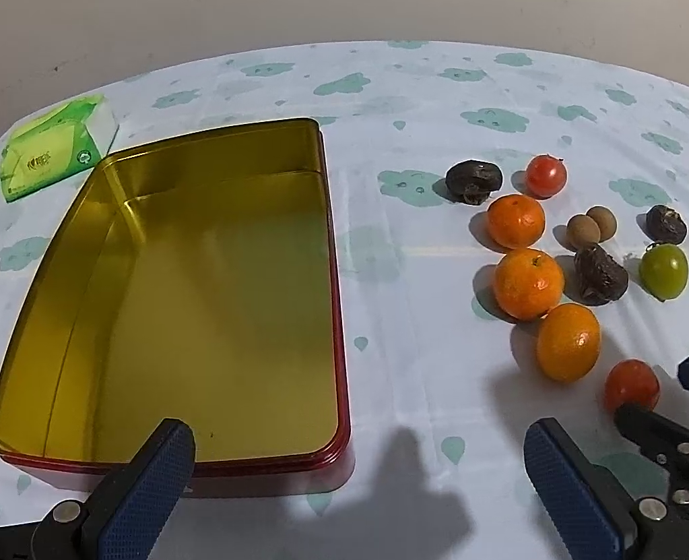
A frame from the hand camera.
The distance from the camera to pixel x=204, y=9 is 33.7 in.
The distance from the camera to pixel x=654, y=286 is 8.4 in.
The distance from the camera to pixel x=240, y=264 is 10.2 in.
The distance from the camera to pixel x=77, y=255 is 9.5 in.
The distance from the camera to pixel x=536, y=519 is 5.8 in.
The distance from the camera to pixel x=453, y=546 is 5.7 in.
